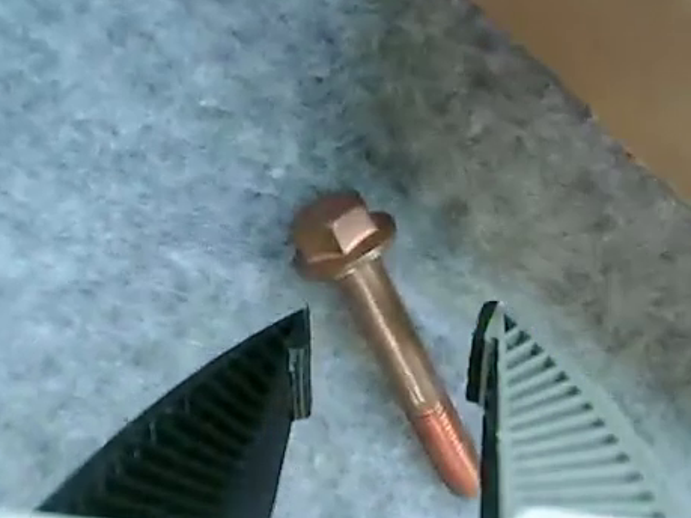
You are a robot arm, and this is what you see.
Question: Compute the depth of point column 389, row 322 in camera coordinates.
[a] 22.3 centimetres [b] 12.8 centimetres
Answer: [b]

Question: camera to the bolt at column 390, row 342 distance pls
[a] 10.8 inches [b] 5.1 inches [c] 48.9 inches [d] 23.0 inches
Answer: [b]

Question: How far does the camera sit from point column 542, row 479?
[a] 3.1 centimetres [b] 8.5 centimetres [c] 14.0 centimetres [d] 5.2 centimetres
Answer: [b]

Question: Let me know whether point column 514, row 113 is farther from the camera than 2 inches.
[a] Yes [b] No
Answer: [a]

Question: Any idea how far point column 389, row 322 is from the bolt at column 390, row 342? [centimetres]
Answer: 0.4 centimetres

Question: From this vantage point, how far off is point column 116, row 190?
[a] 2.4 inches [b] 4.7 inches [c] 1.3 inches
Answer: [b]

